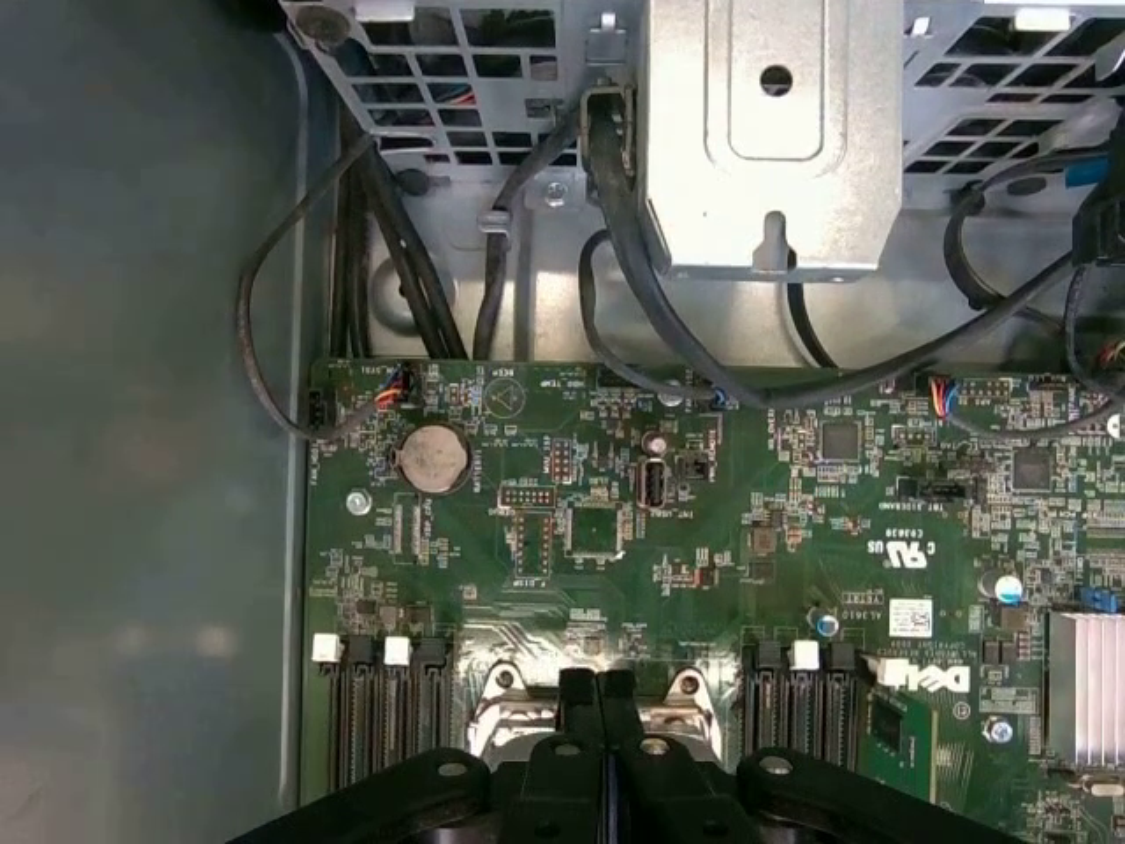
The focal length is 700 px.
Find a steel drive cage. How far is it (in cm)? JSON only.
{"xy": [774, 132], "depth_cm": 13.1}
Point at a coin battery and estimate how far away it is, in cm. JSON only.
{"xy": [435, 458], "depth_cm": 20.7}
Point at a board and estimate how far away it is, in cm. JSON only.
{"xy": [704, 530], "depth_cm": 21.0}
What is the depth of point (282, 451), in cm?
20.2
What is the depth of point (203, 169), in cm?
15.4
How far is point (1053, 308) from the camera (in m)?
0.210
